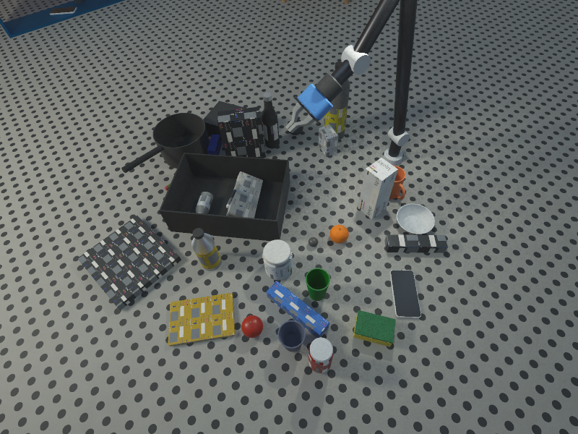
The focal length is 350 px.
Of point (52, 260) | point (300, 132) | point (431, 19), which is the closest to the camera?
point (52, 260)

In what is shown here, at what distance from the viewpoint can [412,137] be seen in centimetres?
142.7

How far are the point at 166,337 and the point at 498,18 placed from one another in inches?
89.91

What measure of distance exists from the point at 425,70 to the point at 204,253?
54.43 inches

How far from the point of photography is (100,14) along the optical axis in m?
2.167

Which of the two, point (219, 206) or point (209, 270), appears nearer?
point (209, 270)

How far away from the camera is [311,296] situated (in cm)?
102.6

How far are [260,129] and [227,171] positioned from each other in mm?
197

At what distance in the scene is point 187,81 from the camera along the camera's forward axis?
67.58 inches

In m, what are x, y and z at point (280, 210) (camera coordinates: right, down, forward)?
(-0.027, -0.022, 1.123)

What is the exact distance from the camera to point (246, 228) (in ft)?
3.685

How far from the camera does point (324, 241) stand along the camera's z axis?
1159mm

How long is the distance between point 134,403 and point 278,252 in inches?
21.32

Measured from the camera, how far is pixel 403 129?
1.210 meters

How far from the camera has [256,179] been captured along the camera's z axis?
1268 millimetres

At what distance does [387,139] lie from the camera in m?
1.425

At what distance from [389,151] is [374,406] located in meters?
0.855

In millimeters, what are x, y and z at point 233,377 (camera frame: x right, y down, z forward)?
(-148, 426, 929)

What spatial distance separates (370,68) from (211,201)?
106.1 cm

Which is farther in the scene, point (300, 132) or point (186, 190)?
point (300, 132)

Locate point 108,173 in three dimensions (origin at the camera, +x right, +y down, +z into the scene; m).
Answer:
(-0.711, -0.169, 1.378)

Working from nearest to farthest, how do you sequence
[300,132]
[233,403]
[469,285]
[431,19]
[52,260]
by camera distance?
1. [233,403]
2. [469,285]
3. [52,260]
4. [300,132]
5. [431,19]
